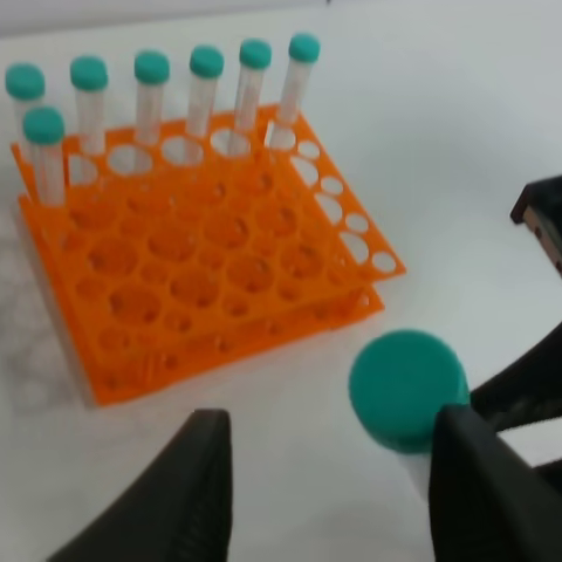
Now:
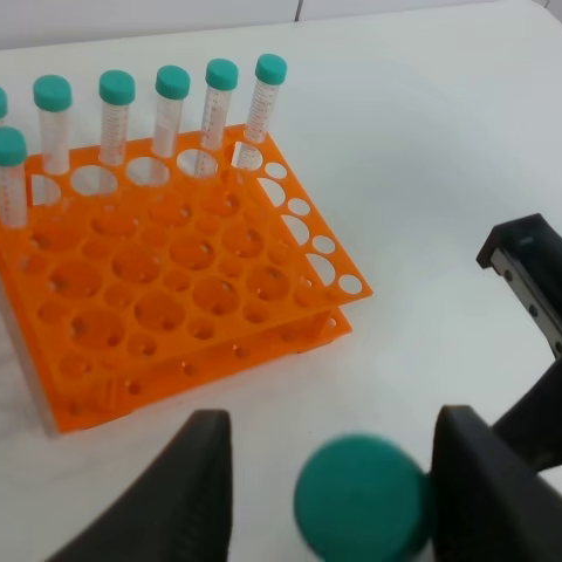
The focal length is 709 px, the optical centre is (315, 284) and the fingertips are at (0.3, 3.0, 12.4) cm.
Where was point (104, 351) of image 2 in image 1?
[141, 327]
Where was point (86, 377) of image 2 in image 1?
[123, 352]
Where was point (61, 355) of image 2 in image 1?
[99, 330]
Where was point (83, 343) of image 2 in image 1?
[120, 319]
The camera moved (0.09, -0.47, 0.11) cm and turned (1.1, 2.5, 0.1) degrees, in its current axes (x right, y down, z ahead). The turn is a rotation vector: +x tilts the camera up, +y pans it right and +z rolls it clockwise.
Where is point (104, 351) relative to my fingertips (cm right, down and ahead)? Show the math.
Same point in image 1: (141, 327)
Lens distortion: small
With the camera's turn undone = (141, 327) rotated by (-1.1, -2.5, -0.1) degrees = (108, 342)
Parallax in y = 342 - 351 = -9 px, too small to triangulate
Depth by eye ≈ 36.7 cm
Right of the camera = (x - centre x) × depth / focal length = (104 - 315) × 36.7 / 709 = -10.9 cm
Down from the camera = (y - centre y) × depth / focal length = (351 - 284) × 36.7 / 709 = 3.5 cm
Offset = (right, down, depth) - fingertips = (-10.9, 3.5, 36.7) - (0.3, 3.0, 12.4) = (-11.2, 0.5, 24.3) cm
Between the fingers? no
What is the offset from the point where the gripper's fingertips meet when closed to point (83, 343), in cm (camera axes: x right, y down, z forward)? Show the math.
Same point in image 1: (120, 319)
Lens distortion: small
With the camera's turn undone = (120, 319) rotated by (-1.1, -2.5, -0.1) degrees = (86, 334)
Parallax in y = 334 - 343 = -9 px, too small to triangulate
Depth by eye ≈ 36.5 cm
Right of the camera = (x - centre x) × depth / focal length = (83 - 315) × 36.5 / 709 = -11.9 cm
Down from the camera = (y - centre y) × depth / focal length = (343 - 284) × 36.5 / 709 = 3.0 cm
Offset = (right, down, depth) - fingertips = (-11.9, 3.0, 36.5) - (0.3, 3.0, 12.4) = (-12.2, 0.0, 24.1) cm
Between the fingers? no
